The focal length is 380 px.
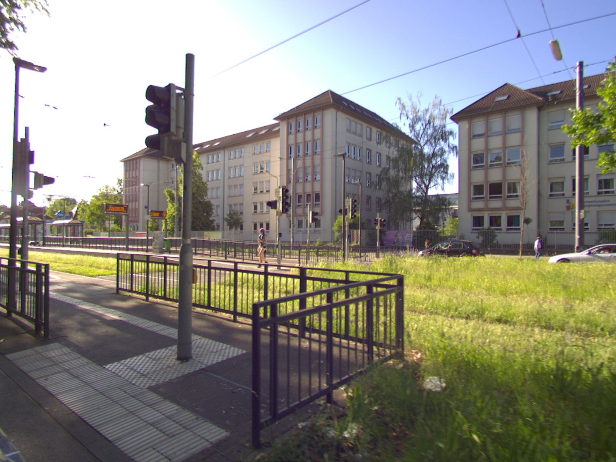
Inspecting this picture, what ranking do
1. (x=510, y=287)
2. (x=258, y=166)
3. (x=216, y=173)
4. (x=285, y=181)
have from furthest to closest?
(x=216, y=173)
(x=258, y=166)
(x=285, y=181)
(x=510, y=287)

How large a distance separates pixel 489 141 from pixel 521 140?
9.37 feet

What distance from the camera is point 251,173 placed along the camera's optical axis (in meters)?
64.5

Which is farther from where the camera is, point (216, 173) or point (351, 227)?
point (216, 173)

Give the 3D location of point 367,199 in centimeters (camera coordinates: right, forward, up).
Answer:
(852, 5649, 447)

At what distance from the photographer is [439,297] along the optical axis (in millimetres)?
8797

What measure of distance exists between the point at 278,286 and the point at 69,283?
601 centimetres

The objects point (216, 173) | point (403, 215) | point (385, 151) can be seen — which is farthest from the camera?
point (216, 173)

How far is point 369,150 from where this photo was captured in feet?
182

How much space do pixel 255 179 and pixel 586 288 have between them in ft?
187

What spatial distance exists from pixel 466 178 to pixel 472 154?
256cm

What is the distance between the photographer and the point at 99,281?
11326 mm

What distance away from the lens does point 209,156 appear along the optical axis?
236 feet

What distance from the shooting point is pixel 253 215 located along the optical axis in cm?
6398

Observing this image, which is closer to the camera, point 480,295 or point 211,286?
point 480,295

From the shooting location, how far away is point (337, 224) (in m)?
43.2

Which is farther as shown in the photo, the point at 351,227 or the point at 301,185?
the point at 301,185

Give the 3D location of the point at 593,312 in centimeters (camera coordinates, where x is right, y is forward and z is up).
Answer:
(440, 622, -123)

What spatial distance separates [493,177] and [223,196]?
44384 millimetres

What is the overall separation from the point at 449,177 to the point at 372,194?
10533 millimetres

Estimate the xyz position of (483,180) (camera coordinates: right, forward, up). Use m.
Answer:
(18.24, 41.19, 5.11)

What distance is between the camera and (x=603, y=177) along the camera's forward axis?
36.2 m

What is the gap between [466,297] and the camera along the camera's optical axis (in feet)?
28.1
